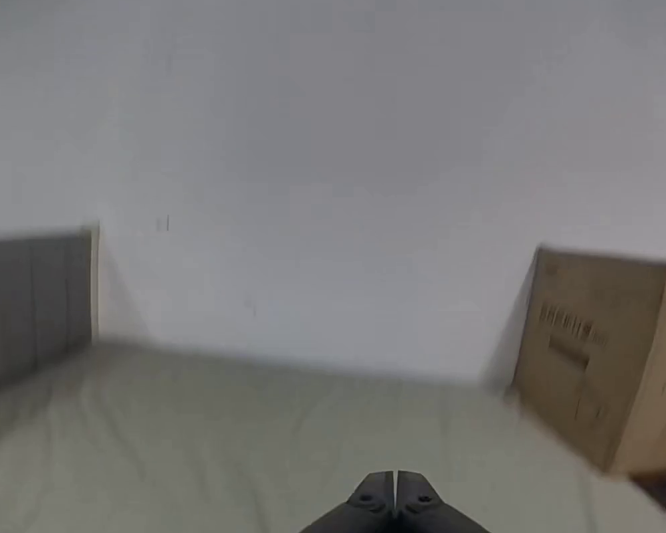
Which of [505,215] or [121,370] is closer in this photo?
[121,370]

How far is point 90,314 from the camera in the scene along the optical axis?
45.69 inches

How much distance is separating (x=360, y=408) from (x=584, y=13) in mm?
1658

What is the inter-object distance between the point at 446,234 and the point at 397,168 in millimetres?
260

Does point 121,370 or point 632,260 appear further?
point 121,370

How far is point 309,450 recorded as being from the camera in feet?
2.266

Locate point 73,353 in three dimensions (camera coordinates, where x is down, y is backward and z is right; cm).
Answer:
(23.7, -100.1, -81.7)

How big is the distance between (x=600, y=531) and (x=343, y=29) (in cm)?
148.6

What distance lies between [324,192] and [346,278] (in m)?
0.276

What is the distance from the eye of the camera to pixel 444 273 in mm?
1182

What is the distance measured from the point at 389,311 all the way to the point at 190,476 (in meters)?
0.799

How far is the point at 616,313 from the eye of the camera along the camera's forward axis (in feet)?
2.319

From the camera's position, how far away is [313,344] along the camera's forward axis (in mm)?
1209

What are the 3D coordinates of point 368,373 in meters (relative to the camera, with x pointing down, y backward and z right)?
(0.341, -1.176, 0.110)

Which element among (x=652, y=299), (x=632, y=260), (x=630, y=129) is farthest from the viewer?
(x=630, y=129)

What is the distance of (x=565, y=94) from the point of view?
1110mm

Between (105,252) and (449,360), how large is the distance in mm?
1251

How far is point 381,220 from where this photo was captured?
1.176 metres

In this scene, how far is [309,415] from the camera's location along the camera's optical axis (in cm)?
84.4

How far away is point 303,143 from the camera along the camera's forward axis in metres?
1.162

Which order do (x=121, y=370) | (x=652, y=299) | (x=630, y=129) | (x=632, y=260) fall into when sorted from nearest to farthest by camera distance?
(x=652, y=299)
(x=632, y=260)
(x=121, y=370)
(x=630, y=129)

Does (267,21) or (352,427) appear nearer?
(352,427)

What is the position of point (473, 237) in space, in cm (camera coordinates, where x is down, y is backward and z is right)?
(-10.0, -117.1, 44.9)
